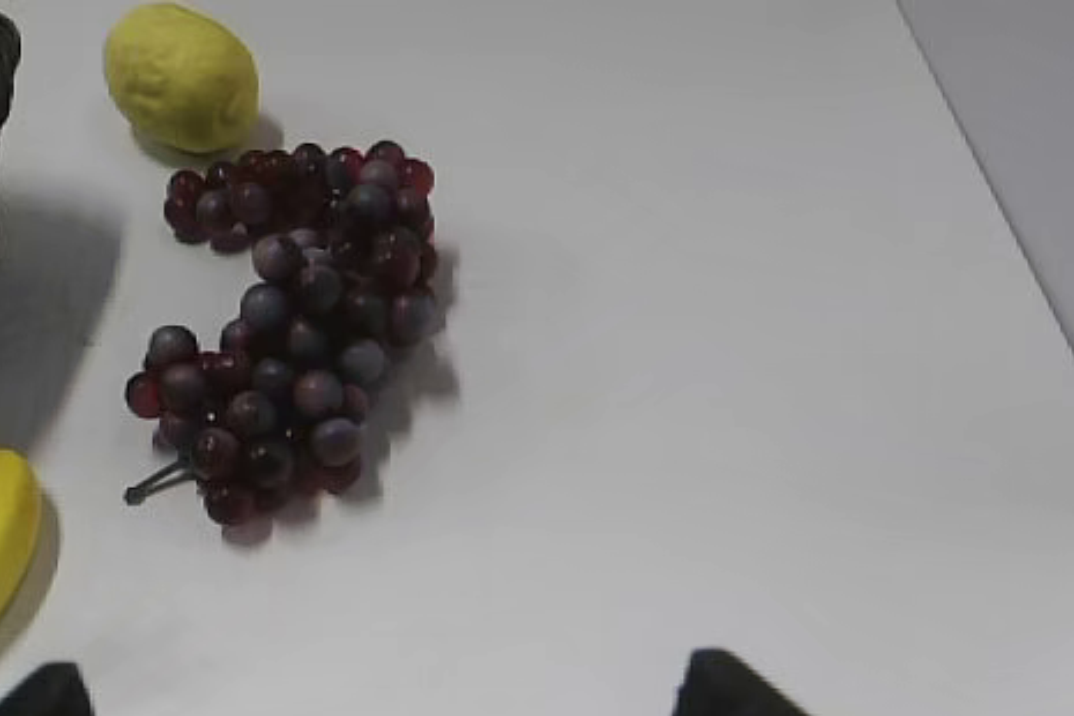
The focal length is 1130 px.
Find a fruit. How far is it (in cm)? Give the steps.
Position in the image: (179, 70)
Opposite edges: (106, 46), (257, 111)
Size in the image = √((257 − 106)² + (111 − 46)²) = 164 px
Real size ≈ 7.7 cm
Depth = focal length × real size / size in the image = 1130 × 7.7 / 164 = 53.1 cm
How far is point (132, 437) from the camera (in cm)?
45.9
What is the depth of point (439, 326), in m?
0.493
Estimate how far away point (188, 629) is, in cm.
40.2
